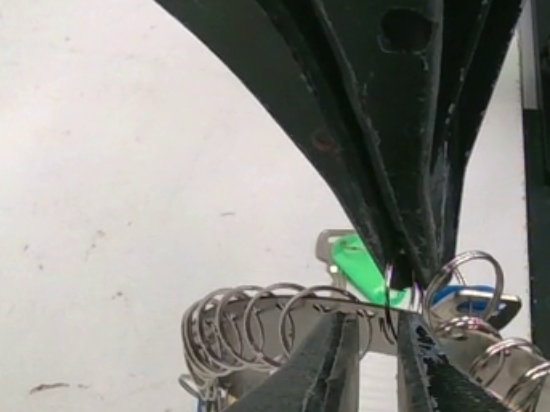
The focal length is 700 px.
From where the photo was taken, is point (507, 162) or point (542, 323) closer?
point (542, 323)

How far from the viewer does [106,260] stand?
39.0cm

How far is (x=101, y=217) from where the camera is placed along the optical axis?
40.8 centimetres

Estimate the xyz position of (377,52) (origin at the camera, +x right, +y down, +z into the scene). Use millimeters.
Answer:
(17, -24, 110)

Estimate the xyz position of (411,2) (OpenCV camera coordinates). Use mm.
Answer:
(20, -29, 101)

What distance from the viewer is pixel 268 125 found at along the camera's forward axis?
440 mm

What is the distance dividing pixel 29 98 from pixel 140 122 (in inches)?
3.01

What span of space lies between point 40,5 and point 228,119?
18.2 centimetres

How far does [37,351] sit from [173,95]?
183mm

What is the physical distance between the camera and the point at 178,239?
0.394 m

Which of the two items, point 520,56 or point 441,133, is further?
point 520,56

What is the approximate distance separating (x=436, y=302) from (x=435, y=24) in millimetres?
79

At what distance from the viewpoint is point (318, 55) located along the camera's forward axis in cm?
11.6

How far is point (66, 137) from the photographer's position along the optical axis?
448mm

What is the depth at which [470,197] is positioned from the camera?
39.8 centimetres

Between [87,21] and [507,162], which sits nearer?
[507,162]

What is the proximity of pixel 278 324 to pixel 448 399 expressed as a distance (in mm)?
97

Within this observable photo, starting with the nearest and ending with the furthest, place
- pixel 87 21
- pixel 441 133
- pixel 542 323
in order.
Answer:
pixel 441 133
pixel 542 323
pixel 87 21

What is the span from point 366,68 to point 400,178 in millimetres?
27

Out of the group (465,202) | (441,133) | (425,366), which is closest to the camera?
(425,366)

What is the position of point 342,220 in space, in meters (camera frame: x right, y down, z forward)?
(0.039, 0.008, 0.392)

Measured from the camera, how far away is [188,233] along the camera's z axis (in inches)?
15.60

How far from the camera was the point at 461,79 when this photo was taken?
137 millimetres
